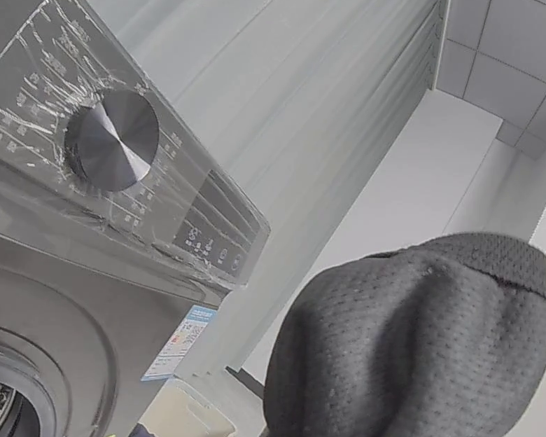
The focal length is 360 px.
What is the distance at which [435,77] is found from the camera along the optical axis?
2.75 m

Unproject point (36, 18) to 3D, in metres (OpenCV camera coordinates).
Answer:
(-0.111, -0.091, 0.140)

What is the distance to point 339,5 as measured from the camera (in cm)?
120.1

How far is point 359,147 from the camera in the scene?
2.15 metres

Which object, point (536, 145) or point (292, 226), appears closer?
point (292, 226)

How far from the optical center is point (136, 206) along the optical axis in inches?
9.75

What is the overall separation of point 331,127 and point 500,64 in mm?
1619

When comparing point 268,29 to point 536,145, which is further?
point 536,145

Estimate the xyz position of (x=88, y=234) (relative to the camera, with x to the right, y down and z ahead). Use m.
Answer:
(-0.121, 0.011, 0.227)

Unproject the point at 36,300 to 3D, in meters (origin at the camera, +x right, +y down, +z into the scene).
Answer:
(-0.165, 0.056, 0.226)

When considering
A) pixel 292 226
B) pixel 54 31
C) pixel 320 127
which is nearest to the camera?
pixel 54 31

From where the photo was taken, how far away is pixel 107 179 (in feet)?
0.66

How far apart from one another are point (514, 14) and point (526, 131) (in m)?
1.12

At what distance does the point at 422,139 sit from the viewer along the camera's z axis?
2746mm

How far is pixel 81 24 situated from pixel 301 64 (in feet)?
3.79

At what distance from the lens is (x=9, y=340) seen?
22.4 cm

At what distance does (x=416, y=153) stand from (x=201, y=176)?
8.987 feet

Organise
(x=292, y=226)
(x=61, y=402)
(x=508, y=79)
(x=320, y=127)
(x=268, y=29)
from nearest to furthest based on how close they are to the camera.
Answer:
1. (x=61, y=402)
2. (x=268, y=29)
3. (x=320, y=127)
4. (x=292, y=226)
5. (x=508, y=79)

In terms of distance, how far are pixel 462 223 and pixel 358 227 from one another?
2.784ft

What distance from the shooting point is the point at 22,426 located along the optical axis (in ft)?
1.04

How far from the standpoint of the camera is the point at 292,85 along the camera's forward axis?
4.046 ft

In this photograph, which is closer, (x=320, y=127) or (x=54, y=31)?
(x=54, y=31)

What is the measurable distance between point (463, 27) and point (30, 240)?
2.81 meters
